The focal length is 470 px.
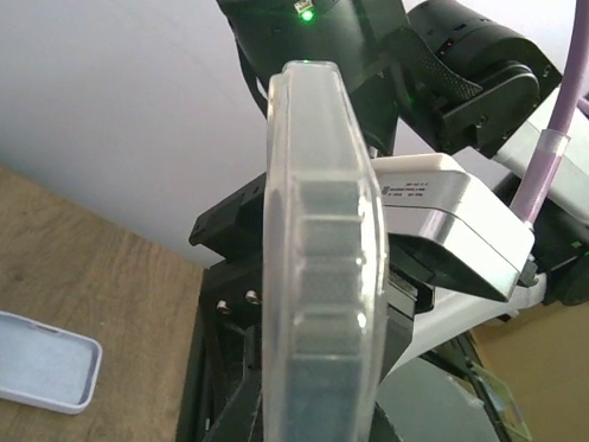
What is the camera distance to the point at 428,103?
231 millimetres

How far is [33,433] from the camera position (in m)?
0.364

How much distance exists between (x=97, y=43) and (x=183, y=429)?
45.8 cm

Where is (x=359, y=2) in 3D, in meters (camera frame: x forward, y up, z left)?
(0.201, 0.094, -0.028)

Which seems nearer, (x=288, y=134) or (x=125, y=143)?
(x=288, y=134)

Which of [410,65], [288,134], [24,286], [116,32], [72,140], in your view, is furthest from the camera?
[72,140]

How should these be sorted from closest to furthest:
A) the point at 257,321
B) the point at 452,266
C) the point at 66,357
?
the point at 452,266 → the point at 257,321 → the point at 66,357

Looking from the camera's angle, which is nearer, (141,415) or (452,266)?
(452,266)

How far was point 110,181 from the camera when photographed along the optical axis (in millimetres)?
659

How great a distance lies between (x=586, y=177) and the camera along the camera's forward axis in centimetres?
33.0

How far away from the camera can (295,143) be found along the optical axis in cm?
6.4

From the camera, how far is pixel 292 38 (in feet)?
0.638

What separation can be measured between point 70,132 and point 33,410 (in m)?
0.377

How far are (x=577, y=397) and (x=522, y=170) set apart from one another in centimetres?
297.5

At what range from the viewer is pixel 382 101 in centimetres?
24.1

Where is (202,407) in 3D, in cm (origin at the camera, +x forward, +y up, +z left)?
(48.3, -19.5, 9.7)

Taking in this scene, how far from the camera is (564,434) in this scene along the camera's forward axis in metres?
2.578

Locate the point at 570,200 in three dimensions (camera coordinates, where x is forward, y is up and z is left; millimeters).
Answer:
(342, 15, -207)

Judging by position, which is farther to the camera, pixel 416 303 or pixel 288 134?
pixel 416 303

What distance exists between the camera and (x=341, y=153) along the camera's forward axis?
0.062 m

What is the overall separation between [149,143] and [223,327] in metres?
0.496

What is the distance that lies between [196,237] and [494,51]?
167mm

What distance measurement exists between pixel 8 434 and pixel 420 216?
0.372 metres
